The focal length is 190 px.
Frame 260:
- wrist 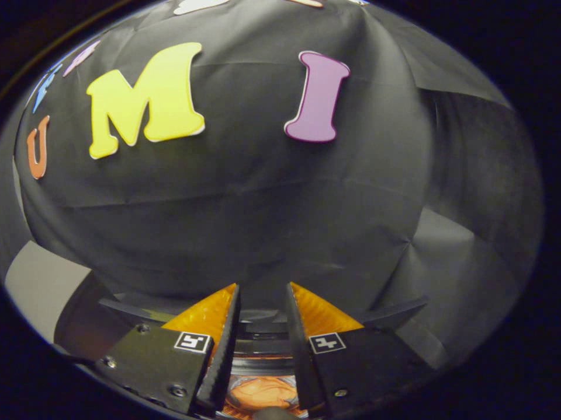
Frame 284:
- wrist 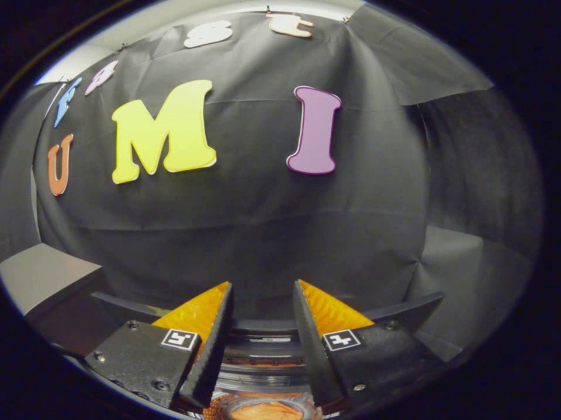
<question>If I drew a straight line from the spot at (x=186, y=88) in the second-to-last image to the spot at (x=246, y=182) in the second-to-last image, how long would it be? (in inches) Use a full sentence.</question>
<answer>The spot at (x=186, y=88) in the second-to-last image and the spot at (x=246, y=182) in the second-to-last image are 12.7 in apart.</answer>
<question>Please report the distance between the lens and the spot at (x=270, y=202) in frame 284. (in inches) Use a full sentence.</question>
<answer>In camera coordinates, the spot at (x=270, y=202) in frame 284 has a depth of 20.3 in.</answer>
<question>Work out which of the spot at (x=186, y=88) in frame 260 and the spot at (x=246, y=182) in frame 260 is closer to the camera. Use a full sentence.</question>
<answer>Of the spot at (x=186, y=88) in frame 260 and the spot at (x=246, y=182) in frame 260, the shallower in depth is the spot at (x=186, y=88) in frame 260.</answer>
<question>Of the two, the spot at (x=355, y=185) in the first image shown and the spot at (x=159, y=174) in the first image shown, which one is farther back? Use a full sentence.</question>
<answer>Comparing the spot at (x=355, y=185) in the first image shown with the spot at (x=159, y=174) in the first image shown, the object at greater depth is the spot at (x=355, y=185) in the first image shown.</answer>
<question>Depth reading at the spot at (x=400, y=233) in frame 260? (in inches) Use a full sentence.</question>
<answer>The spot at (x=400, y=233) in frame 260 has a depth from the camera of 18.7 in.</answer>
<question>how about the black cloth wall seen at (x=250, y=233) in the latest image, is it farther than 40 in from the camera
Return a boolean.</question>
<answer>False</answer>
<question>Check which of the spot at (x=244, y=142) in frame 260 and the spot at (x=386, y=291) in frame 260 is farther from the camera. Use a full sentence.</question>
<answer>Of the two, the spot at (x=244, y=142) in frame 260 and the spot at (x=386, y=291) in frame 260, the farther is the spot at (x=386, y=291) in frame 260.</answer>
